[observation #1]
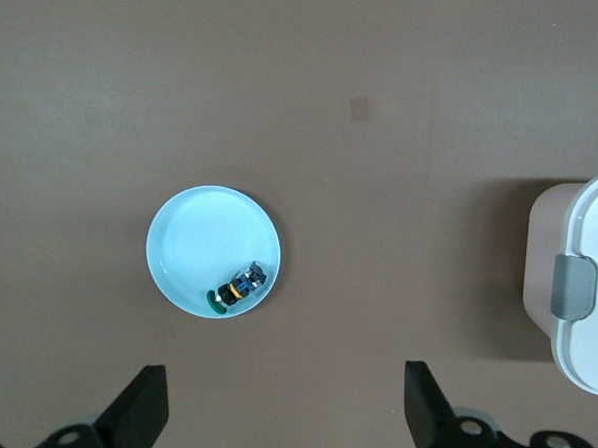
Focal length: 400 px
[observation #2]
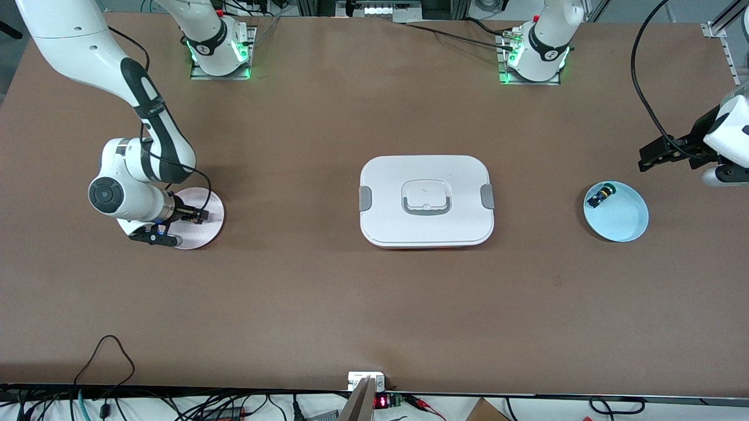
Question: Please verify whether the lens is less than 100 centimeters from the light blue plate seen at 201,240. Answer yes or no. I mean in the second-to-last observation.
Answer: yes

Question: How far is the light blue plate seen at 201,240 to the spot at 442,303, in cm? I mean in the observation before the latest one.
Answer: approx. 34.7 centimeters

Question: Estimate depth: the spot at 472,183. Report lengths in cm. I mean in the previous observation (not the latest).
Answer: approx. 52.6 centimeters

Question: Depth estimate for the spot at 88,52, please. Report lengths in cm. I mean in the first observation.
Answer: approx. 54.5 centimeters

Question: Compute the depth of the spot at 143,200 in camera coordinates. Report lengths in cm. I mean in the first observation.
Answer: approx. 56.9 centimeters

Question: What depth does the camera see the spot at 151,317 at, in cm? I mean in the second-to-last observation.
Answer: approx. 59.4 centimeters

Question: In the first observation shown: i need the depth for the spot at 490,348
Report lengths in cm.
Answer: approx. 55.7 centimeters

